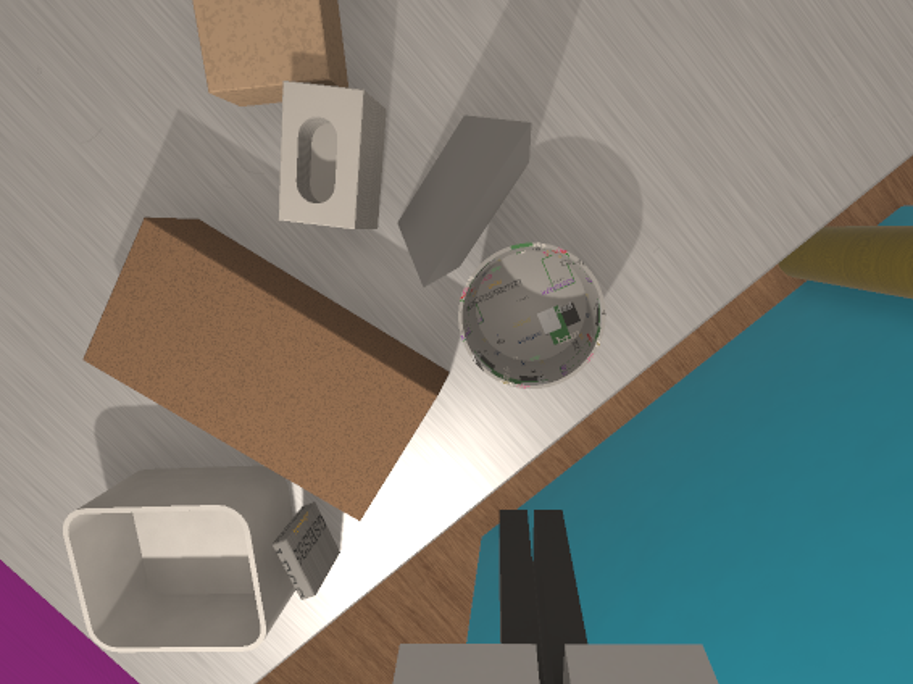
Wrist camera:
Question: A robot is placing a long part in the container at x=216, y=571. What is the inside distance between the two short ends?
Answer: About 12 centimeters

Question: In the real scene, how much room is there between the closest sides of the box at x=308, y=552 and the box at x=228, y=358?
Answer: About 4 centimeters

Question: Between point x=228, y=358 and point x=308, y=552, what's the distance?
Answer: About 14 centimeters

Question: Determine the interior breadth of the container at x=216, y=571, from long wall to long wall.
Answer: About 10 centimeters

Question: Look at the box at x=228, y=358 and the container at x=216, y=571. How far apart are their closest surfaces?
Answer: About 3 centimeters

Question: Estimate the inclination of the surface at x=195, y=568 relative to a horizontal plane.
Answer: About 0°

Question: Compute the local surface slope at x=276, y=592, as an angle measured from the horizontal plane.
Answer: About 90°

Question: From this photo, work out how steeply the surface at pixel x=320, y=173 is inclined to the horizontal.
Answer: About 0°

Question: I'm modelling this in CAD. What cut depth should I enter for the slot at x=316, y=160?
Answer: About 2 centimeters

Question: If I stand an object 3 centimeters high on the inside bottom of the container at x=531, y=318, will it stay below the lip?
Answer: Yes

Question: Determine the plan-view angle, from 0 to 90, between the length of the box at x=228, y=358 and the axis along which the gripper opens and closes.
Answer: About 32°

